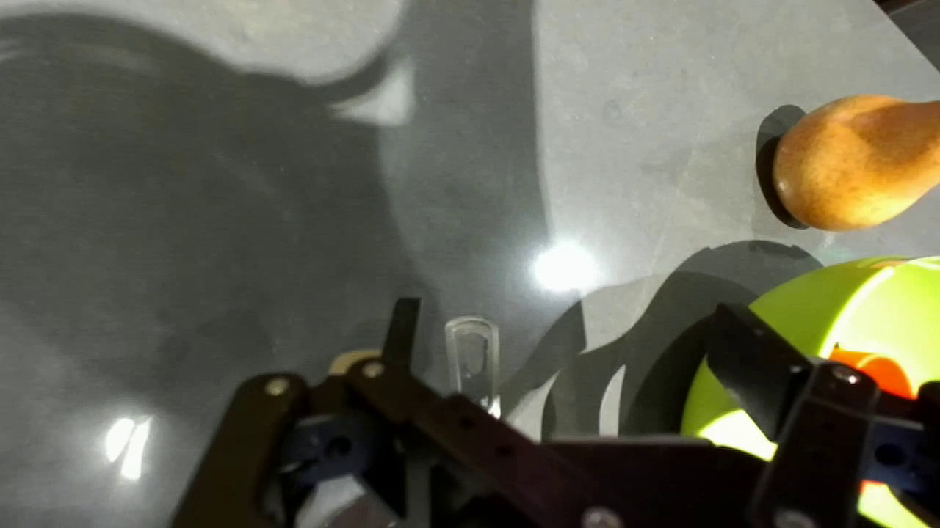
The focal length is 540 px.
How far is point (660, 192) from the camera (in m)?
0.273
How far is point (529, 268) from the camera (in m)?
0.238
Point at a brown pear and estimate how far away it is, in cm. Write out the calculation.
Position in the image: (856, 160)
Edge pixels: (856, 96), (856, 229)
Span in the image = 229 − 96 = 133 px
True span ≈ 6.6 cm
Depth = focal length × true span ÷ span in the image = 540 × 6.6 ÷ 133 = 26.8 cm
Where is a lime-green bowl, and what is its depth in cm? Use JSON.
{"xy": [814, 312], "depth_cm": 19.6}
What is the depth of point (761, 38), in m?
0.313
